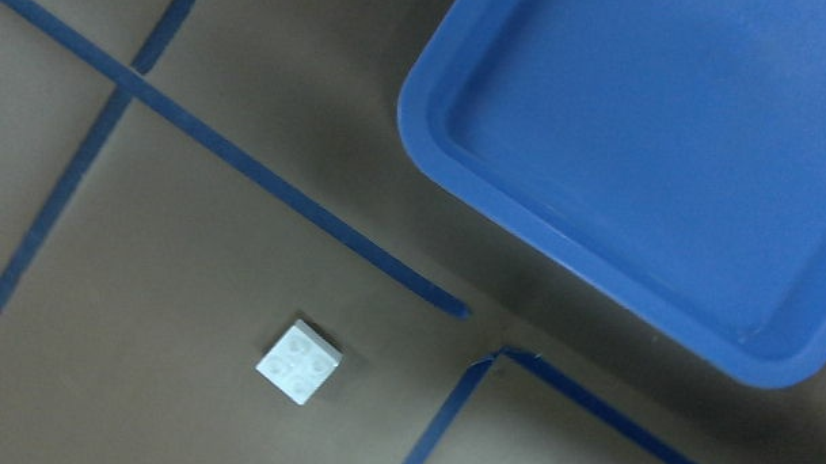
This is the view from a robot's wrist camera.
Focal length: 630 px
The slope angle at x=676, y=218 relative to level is 0 deg.
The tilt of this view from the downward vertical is 4 deg.
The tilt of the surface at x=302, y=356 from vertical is 88 deg.
